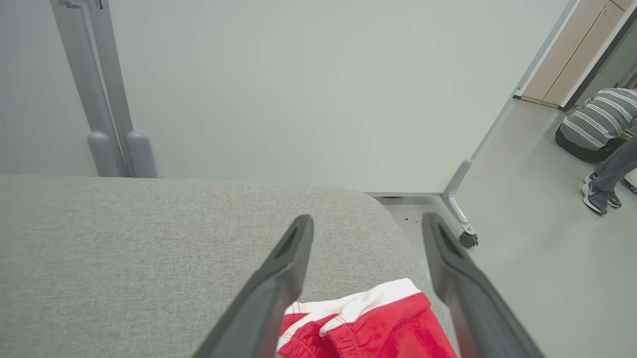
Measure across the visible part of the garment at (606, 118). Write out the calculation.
Physical span ≈ 30.6 cm
Opposite edges: (590, 97), (619, 135)
Span in pixels = √((619 − 590)² + (135 − 97)²) = 48 px
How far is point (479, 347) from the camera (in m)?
0.063
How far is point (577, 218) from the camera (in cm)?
135.5
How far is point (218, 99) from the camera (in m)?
0.534
